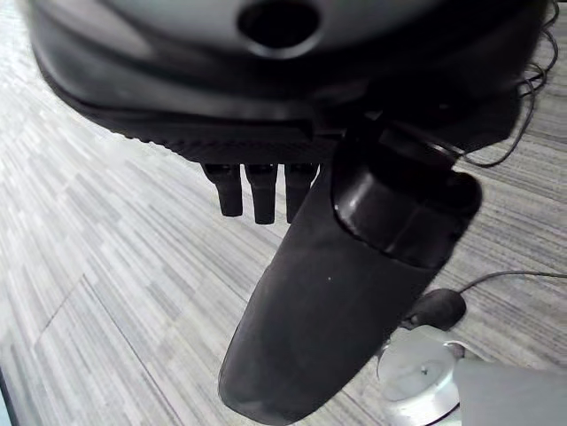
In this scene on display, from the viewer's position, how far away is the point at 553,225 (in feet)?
1.74

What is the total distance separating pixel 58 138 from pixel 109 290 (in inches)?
45.87

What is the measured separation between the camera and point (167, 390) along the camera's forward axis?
0.77 m

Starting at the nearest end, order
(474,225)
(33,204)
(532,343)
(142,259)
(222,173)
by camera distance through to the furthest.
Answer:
(222,173) < (532,343) < (474,225) < (142,259) < (33,204)

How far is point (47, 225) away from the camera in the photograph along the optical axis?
1288 millimetres

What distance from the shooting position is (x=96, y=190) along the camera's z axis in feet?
4.04

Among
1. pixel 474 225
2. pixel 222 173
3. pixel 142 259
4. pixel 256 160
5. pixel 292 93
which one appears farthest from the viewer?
pixel 142 259

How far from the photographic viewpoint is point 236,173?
12.0 centimetres

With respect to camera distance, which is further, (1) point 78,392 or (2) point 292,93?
(1) point 78,392

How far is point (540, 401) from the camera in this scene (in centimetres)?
19.6

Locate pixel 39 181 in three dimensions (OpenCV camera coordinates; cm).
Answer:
(-142.2, -23.3, 146.8)

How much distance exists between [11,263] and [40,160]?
62.9 cm

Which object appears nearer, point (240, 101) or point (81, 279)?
point (240, 101)

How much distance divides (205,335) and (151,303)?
10.19 inches

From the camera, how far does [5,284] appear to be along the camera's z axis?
125.3 cm

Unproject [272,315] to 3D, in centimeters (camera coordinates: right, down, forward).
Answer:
(-0.7, 2.5, 7.4)

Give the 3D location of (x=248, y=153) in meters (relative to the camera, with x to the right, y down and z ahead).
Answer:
(-0.015, -0.022, 0.083)

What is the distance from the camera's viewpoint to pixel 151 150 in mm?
1165

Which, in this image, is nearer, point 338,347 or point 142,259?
point 338,347

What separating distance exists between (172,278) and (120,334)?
0.26 m

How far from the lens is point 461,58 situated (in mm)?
47

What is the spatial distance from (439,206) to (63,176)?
1840mm

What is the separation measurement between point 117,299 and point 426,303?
1002 mm
